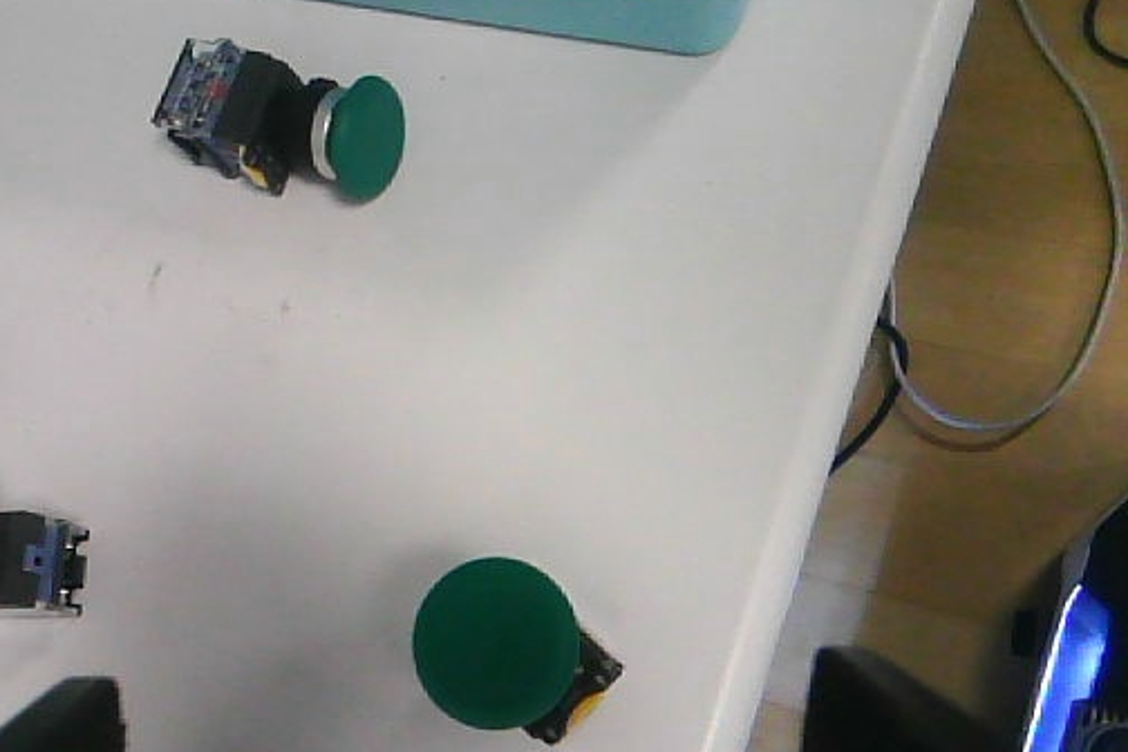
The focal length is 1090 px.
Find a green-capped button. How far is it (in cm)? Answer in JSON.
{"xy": [500, 645], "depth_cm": 24.2}
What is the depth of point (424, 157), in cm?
36.4
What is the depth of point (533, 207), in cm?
35.0
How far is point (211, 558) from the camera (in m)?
0.35
